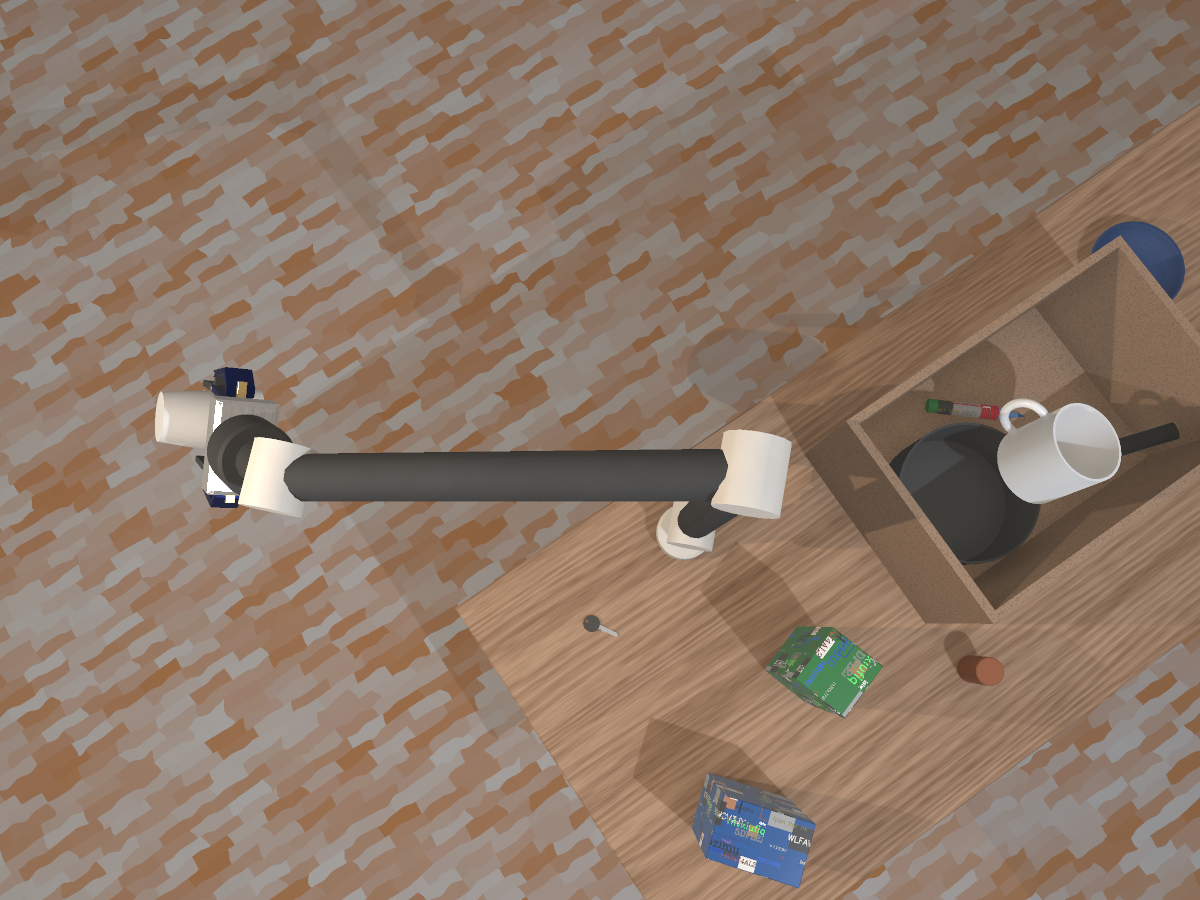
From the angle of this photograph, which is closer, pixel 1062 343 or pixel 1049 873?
pixel 1062 343

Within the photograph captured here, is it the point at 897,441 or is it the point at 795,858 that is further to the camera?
the point at 897,441

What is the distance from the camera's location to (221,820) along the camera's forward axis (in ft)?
6.772

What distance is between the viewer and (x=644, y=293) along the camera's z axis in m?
2.258

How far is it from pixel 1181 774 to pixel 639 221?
1.654 meters

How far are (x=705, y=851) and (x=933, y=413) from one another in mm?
621

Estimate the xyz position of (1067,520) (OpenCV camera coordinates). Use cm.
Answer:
(57.9, 8.7, 124.0)

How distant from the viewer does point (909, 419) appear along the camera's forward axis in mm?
1304

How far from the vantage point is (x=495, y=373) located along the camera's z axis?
2.225 metres

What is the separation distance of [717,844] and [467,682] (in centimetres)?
112.5

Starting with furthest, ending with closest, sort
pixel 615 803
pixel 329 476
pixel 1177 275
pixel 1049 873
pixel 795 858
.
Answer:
1. pixel 1049 873
2. pixel 1177 275
3. pixel 615 803
4. pixel 795 858
5. pixel 329 476

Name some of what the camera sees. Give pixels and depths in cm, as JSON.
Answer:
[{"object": "marker", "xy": [966, 409], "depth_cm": 128.8}, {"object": "cylinder", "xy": [980, 670], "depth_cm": 118.9}]

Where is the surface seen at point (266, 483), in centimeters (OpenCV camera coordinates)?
(-27.1, 2.7, 81.3)

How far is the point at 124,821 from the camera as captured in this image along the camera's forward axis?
206.3 cm

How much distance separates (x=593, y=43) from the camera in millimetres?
2360

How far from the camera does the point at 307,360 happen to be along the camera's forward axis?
7.312 feet

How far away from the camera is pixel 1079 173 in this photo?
90.96 inches

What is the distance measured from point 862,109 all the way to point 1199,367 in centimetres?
140.9
